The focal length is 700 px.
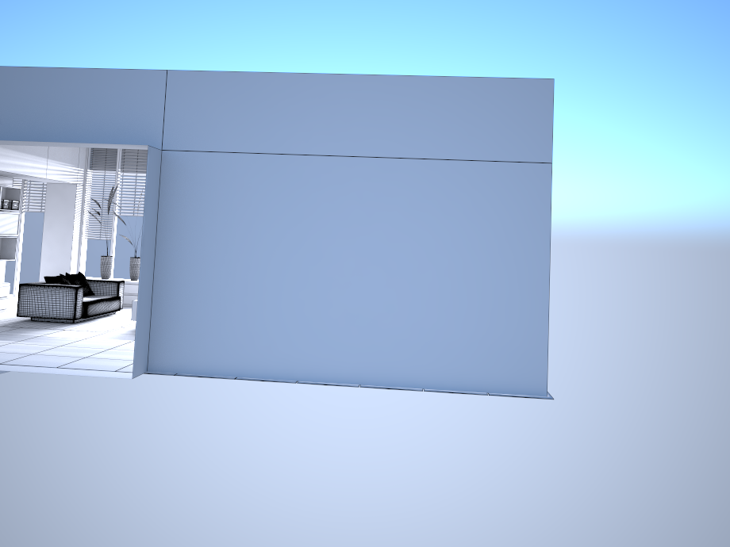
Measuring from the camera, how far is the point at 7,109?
7.12 meters

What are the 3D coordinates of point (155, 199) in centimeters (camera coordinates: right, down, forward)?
(-210, -74, 694)

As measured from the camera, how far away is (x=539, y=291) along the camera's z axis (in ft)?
22.2

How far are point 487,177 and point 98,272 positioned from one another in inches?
769

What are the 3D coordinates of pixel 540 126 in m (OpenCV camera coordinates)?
(1.71, -1.43, 6.71)

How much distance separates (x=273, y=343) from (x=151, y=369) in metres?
1.25

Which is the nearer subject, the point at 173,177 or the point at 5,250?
the point at 173,177

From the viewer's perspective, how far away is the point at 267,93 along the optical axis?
690cm

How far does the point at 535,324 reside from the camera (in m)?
6.80

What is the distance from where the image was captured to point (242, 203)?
22.9ft

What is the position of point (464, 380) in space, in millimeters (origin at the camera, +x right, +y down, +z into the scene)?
(950, 1016, 6873)

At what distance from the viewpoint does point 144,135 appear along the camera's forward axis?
23.0 feet

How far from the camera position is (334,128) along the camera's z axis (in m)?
6.86

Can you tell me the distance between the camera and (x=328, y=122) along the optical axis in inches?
270

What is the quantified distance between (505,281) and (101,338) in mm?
5252

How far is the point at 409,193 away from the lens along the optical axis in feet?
22.4

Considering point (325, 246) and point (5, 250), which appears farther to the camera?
point (5, 250)

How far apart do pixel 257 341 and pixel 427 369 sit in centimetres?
168

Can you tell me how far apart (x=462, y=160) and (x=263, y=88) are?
83.6 inches

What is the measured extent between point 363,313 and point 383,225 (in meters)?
0.88
